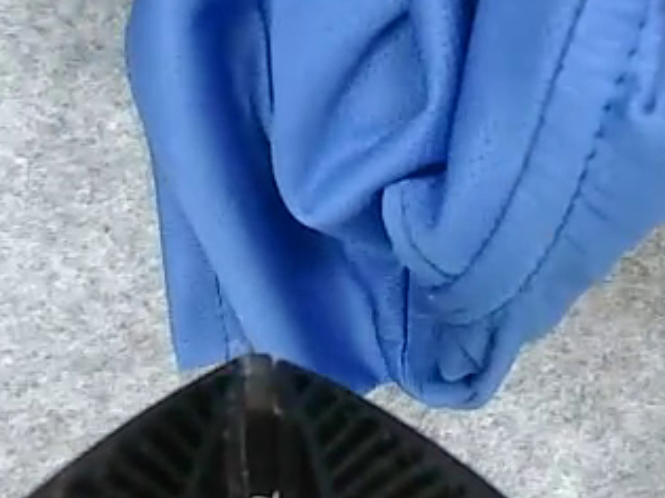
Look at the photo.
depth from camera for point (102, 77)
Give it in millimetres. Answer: Around 186 millimetres.
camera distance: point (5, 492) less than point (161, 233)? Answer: No.
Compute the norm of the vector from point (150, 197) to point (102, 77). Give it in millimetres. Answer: Around 27 millimetres.
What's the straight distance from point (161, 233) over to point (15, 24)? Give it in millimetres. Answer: Around 49 millimetres.
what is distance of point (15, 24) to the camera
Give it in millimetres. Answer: Around 182 millimetres.
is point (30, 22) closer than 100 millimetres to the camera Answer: No.
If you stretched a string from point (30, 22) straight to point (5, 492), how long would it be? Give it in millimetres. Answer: Around 114 millimetres.
